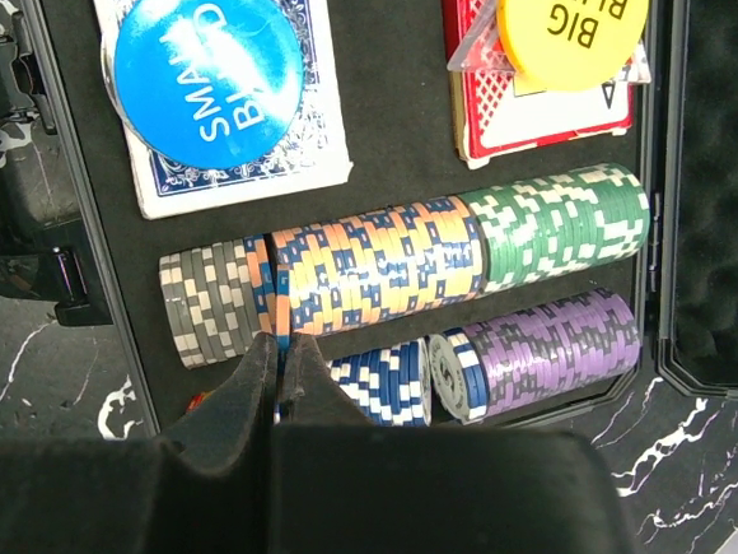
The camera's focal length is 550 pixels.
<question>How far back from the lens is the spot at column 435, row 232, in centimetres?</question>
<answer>18.7 centimetres</answer>
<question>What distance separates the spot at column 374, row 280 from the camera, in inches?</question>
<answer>7.1 inches</answer>
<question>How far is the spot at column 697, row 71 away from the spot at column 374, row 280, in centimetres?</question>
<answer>15.6 centimetres</answer>
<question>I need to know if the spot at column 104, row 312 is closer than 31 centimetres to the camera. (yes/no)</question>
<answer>yes</answer>
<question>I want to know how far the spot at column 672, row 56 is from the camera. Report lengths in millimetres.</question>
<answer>212 millimetres</answer>
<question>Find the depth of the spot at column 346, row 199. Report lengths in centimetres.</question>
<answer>18.7 centimetres</answer>
